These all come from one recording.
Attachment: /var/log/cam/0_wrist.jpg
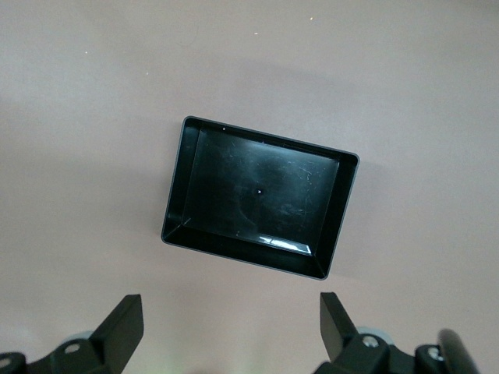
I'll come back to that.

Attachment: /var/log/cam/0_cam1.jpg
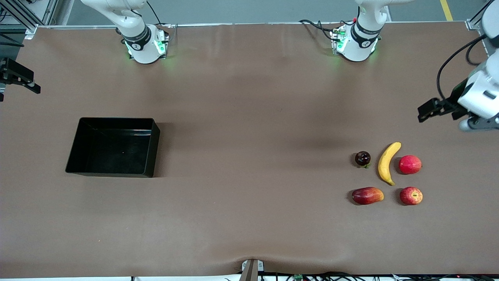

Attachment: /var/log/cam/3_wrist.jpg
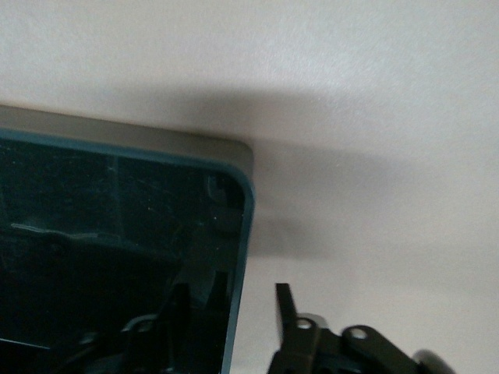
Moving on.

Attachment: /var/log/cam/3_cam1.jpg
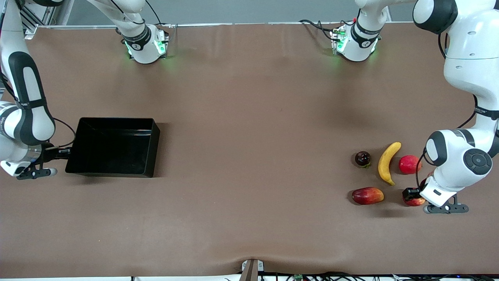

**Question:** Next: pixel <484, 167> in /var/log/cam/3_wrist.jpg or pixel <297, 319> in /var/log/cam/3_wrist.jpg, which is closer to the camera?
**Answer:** pixel <297, 319> in /var/log/cam/3_wrist.jpg

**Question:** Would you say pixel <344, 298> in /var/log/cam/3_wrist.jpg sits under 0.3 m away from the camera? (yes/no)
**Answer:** yes

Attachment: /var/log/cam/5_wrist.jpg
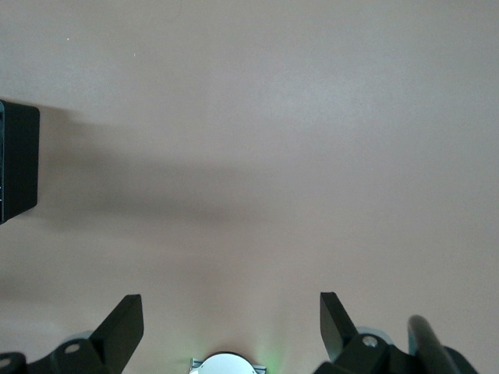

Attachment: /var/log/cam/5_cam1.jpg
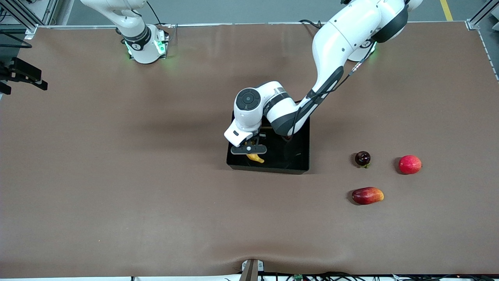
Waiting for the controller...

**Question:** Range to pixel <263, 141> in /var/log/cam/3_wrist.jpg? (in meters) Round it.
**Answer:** 0.20 m

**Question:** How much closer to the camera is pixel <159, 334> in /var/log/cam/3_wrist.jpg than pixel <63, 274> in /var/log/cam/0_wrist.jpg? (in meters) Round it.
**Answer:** 0.59 m

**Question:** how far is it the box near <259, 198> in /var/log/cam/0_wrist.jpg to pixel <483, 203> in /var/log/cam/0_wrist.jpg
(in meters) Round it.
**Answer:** 0.47 m

